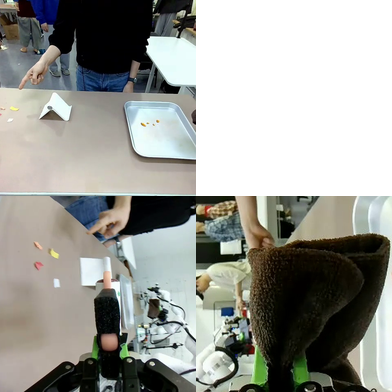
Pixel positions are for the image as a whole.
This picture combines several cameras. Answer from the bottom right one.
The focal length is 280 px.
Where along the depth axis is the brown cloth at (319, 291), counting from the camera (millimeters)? 112 mm
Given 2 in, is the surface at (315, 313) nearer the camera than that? no
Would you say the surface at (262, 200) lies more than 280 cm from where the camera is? no
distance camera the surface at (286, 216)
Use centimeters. 445.3 cm
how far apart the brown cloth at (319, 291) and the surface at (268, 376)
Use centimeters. 4.2 cm
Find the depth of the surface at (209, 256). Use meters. 6.514 m
